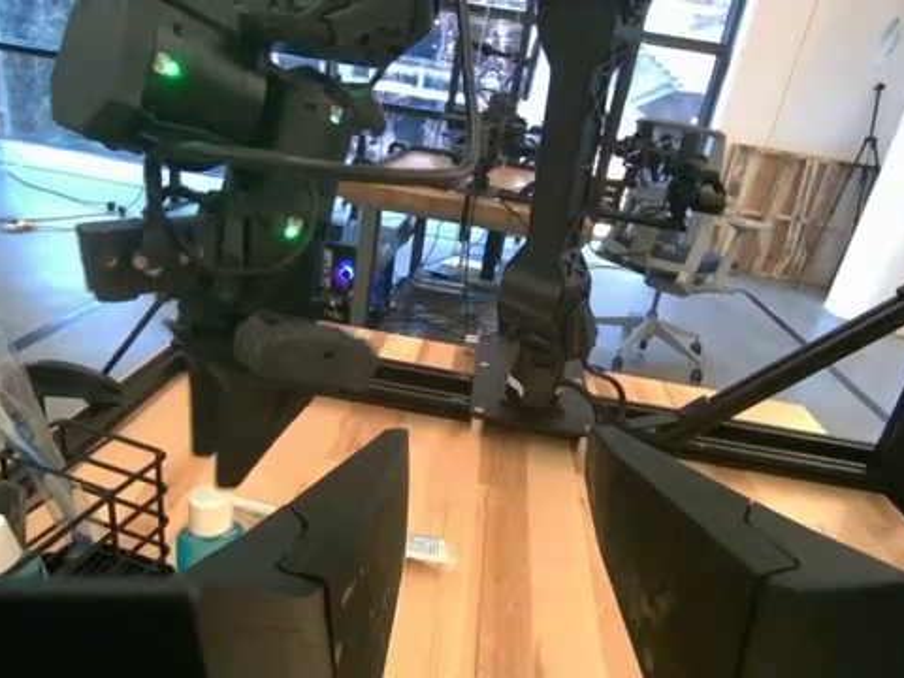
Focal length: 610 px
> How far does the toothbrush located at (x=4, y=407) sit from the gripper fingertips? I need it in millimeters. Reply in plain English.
The toothbrush located at (x=4, y=407) is 282 mm away.
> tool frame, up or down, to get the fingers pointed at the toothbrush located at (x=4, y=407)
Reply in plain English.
It's down.
